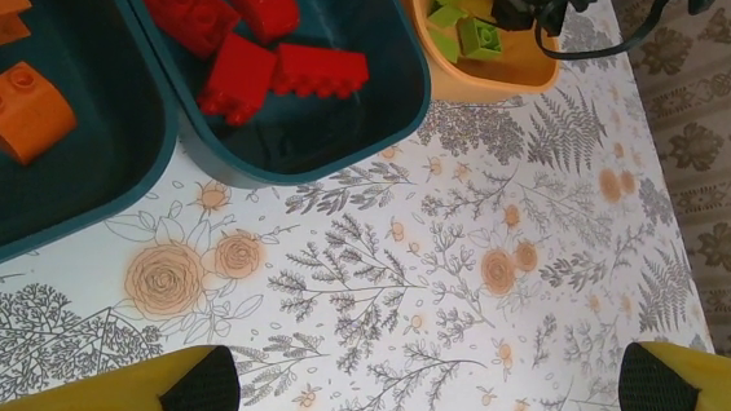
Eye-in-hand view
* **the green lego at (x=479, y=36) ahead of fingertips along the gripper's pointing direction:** 39.4 cm
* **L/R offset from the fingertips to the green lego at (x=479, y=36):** right 5.1 cm
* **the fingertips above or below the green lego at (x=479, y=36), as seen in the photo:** below
